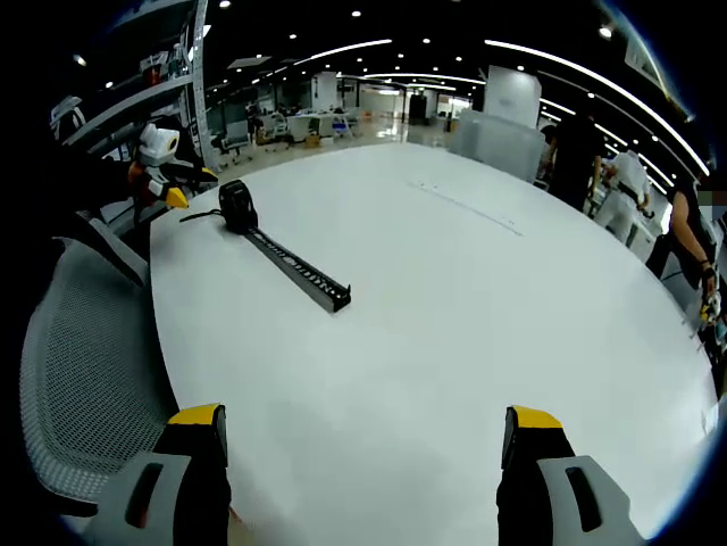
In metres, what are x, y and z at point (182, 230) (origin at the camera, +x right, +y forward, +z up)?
(-0.393, 0.390, 0.128)

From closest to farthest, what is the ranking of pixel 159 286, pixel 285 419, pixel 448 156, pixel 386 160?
1. pixel 285 419
2. pixel 159 286
3. pixel 386 160
4. pixel 448 156

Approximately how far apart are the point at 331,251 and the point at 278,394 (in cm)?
20.4

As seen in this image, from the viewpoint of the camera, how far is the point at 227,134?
3114 mm

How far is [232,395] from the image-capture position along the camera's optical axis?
0.180 meters

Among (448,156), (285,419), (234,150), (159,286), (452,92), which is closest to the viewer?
(285,419)

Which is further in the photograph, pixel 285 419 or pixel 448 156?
pixel 448 156

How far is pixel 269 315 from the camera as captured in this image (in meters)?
0.248

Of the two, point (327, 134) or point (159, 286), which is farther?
point (327, 134)

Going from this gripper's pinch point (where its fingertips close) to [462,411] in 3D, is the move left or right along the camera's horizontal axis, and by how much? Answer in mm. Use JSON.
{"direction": "right", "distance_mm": 81}

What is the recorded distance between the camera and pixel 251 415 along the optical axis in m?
0.170

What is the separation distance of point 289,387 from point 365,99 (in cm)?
620.3

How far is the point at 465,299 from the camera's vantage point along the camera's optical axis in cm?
27.5

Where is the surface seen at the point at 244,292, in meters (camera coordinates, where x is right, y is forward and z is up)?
(-0.150, 0.270, -0.003)

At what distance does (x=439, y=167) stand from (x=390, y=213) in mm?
400

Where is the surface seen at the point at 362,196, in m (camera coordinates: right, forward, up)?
(-0.009, 0.466, 0.193)

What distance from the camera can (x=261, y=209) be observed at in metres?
0.422

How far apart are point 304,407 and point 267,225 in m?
0.311

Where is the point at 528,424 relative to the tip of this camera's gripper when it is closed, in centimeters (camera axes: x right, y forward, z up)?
(6.8, -4.8, 0.2)

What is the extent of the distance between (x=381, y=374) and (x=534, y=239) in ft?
1.381

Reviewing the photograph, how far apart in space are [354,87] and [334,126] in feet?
5.355

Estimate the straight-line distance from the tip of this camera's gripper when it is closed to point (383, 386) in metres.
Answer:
0.078

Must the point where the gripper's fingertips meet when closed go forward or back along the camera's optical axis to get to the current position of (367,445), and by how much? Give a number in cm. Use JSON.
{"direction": "forward", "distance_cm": 3.7}

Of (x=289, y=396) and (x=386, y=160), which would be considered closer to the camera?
(x=289, y=396)

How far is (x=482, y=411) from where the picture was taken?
18.1 centimetres

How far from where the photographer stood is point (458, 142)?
1.034m

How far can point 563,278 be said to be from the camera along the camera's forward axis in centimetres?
32.0
